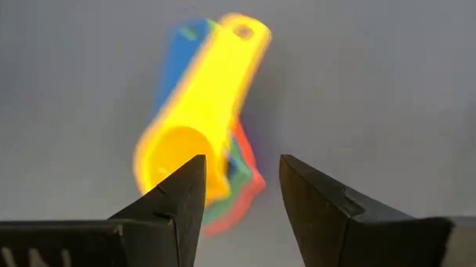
would 4 inches of forward travel leave the gripper short of the yellow cup located at (198, 112)
Answer: no
How far left/right must the TCP travel to sit in line with the yellow cup located at (198, 112)? Answer in inches.
Answer: left 1.0 inches
